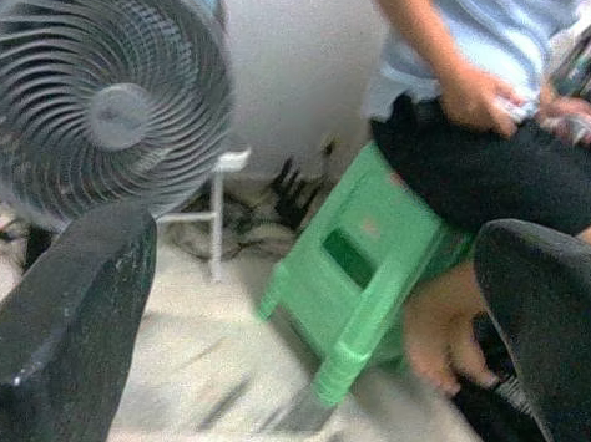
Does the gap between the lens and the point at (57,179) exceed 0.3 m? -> yes
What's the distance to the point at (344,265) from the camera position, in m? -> 1.15
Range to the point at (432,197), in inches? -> 38
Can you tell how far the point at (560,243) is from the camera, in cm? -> 8
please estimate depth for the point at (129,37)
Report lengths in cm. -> 44
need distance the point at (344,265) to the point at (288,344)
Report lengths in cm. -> 27
